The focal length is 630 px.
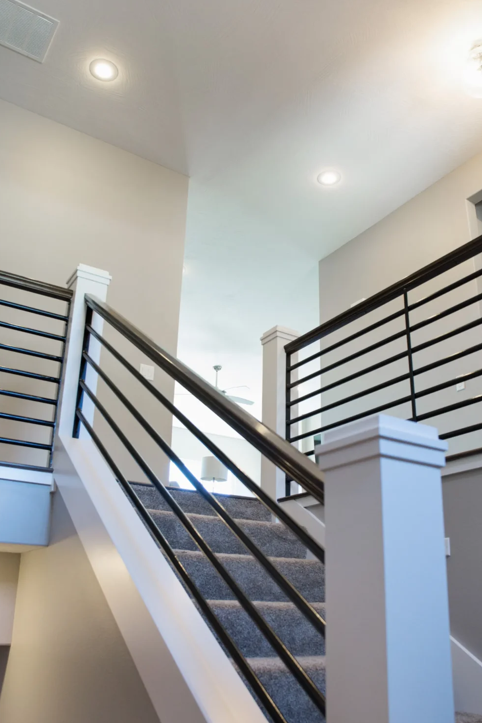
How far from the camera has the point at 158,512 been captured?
2.63 metres

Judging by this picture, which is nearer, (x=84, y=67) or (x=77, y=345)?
(x=77, y=345)

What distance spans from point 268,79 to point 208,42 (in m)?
0.46

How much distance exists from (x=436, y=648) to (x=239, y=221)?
511 cm

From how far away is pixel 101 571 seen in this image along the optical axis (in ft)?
6.04

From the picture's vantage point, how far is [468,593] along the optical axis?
2174 mm

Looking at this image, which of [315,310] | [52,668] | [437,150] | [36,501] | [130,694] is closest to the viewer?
[130,694]

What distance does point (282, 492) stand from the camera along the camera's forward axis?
3419 mm

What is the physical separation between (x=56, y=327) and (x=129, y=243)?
3.03 ft

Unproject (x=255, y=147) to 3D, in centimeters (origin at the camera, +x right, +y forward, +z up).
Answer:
(11, 477, 158)

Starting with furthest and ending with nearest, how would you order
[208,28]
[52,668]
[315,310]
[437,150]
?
[315,310] → [437,150] → [208,28] → [52,668]

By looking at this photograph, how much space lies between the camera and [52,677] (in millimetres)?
2084

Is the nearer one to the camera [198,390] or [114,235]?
[198,390]

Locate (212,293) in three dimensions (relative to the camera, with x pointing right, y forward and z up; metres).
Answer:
(-0.31, 7.05, 0.75)

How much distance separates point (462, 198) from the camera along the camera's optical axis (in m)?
4.70

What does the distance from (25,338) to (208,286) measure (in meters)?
3.01

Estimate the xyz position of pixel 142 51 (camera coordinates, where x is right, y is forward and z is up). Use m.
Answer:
(-0.60, 4.01, 1.90)

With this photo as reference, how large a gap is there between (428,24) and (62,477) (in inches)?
125

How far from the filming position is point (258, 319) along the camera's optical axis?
302 inches

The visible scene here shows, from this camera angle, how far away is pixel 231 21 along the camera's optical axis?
3.76 m

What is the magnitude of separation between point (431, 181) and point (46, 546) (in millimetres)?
3996

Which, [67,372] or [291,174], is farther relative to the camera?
[291,174]

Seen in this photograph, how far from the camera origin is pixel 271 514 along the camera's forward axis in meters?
3.43
